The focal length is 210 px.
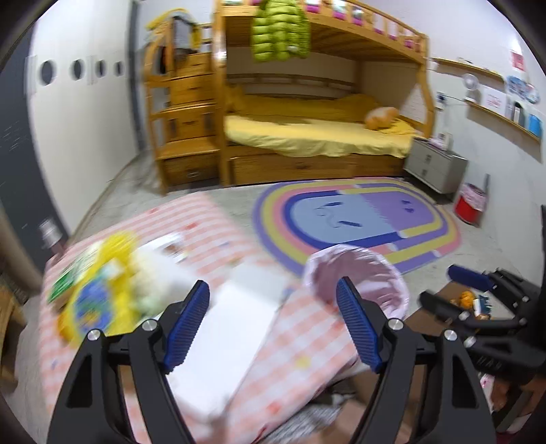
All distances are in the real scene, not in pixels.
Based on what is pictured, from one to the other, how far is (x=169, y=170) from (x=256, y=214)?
738 millimetres

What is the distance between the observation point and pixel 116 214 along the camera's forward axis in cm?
115.2

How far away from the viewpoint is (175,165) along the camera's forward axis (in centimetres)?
129.7

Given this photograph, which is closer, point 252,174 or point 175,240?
point 175,240

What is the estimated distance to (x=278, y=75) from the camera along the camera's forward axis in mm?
2090

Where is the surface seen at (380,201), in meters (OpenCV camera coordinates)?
(0.742, -0.201, 1.299)

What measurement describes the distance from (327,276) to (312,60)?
108.87 inches

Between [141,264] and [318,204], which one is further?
[318,204]

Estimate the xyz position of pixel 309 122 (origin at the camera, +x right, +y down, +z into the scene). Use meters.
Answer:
(0.318, -0.945, 1.643)

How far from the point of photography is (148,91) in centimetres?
87.1

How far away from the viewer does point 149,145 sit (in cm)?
223.7

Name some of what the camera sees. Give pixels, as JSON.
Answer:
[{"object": "yellow net bag", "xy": [99, 273]}]

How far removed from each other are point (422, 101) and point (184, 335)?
2482mm

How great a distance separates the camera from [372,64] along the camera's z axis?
6.267 feet

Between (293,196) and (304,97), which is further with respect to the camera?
(304,97)

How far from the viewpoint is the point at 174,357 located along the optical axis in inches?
2.52

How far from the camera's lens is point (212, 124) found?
1401mm

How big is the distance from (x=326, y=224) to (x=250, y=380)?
0.97 m
